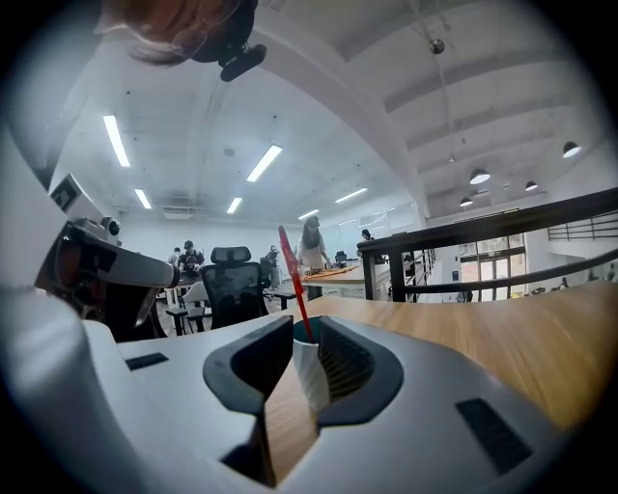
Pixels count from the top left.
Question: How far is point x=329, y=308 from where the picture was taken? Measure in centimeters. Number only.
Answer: 59.2

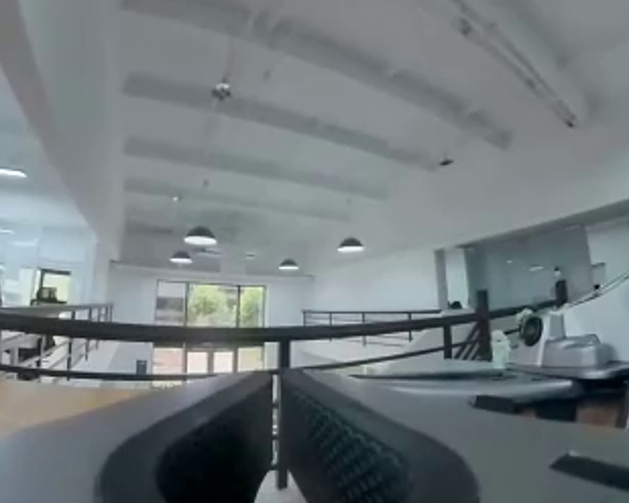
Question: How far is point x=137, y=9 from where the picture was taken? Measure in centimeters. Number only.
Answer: 190.5

